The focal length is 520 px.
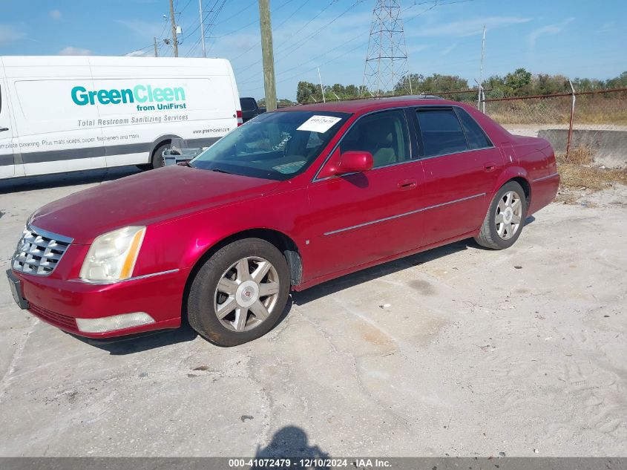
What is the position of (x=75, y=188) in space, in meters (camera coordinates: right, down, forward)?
(-4.70, -0.91, 10.19)

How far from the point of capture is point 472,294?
4.43 metres

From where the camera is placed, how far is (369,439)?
2.62 m

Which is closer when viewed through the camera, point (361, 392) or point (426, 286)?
point (361, 392)

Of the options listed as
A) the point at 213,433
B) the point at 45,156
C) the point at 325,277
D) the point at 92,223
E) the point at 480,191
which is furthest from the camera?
the point at 45,156

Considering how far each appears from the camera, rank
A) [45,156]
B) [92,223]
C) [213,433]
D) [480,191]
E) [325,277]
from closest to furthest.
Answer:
[213,433] → [92,223] → [325,277] → [480,191] → [45,156]

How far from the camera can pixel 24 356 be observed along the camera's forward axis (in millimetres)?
3580

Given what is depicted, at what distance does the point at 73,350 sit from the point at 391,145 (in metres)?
2.95

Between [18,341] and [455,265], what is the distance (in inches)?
152

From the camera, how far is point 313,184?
3826 mm

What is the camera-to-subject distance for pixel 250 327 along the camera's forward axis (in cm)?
362

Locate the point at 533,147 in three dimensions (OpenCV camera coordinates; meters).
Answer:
(2.40, -0.96, 5.64)

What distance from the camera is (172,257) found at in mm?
3182

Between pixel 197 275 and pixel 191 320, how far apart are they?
0.33 metres

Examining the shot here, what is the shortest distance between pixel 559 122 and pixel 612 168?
10393 millimetres

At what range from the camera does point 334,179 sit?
3.93 meters

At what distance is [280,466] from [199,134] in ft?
32.0

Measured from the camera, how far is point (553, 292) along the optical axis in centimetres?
442

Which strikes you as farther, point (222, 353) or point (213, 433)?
point (222, 353)

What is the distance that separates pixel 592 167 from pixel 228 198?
905 centimetres

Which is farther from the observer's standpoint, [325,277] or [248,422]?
[325,277]

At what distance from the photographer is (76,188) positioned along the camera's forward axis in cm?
1029

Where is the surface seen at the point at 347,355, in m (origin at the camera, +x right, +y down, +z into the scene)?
(0.23, 0.80, 3.45)
